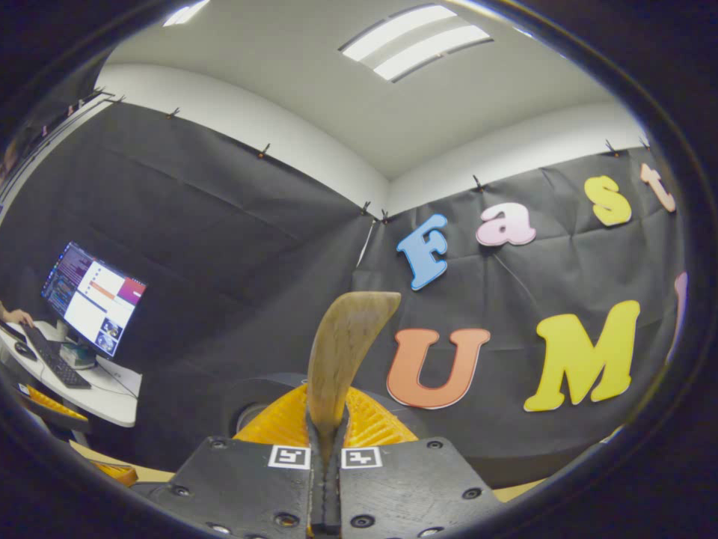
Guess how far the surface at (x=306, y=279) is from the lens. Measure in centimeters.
107.8

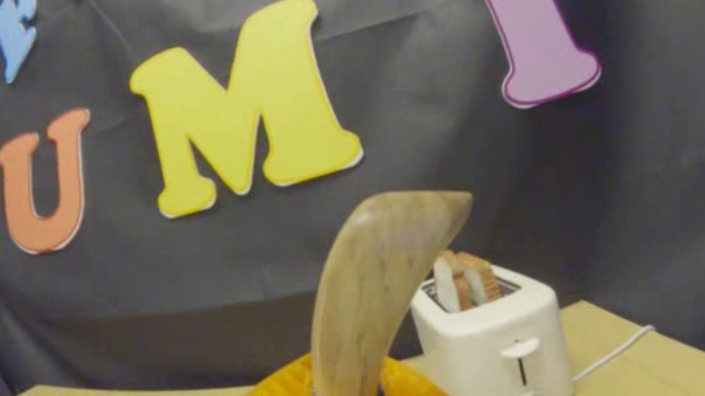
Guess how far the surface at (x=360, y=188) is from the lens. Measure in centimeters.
60.4

